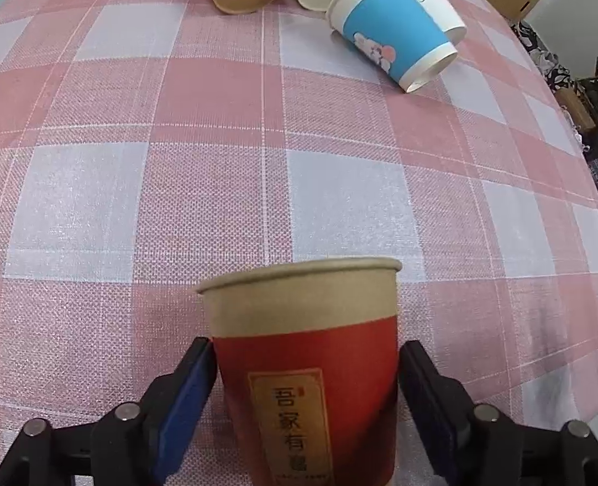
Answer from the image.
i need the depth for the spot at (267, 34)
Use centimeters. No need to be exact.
22 centimeters

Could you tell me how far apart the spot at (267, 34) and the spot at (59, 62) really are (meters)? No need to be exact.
0.16 meters

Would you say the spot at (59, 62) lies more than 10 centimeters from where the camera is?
Yes

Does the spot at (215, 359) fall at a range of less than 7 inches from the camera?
Yes

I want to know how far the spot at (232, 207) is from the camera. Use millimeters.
167 millimeters

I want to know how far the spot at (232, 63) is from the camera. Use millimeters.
201 millimeters

